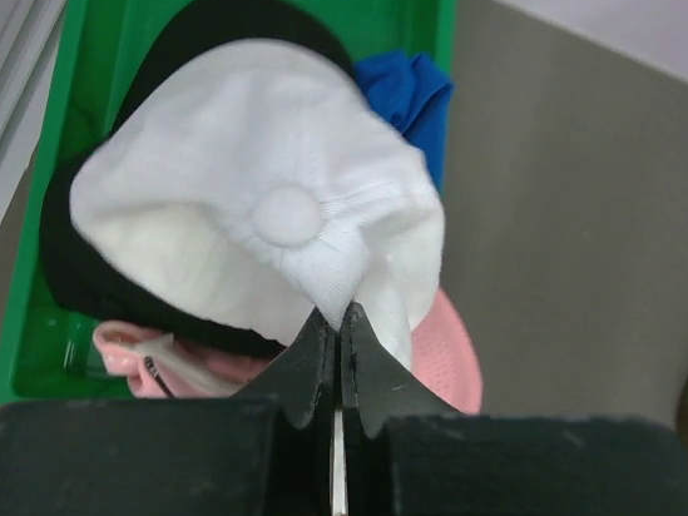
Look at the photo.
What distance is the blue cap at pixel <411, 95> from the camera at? That's 315 millimetres.
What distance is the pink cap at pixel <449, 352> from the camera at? That's 291 millimetres.
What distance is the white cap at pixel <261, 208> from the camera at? That's 130 millimetres.
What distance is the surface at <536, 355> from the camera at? That's 384 millimetres.
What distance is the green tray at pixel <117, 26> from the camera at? That's 345 millimetres.
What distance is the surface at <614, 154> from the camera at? That's 415 millimetres.
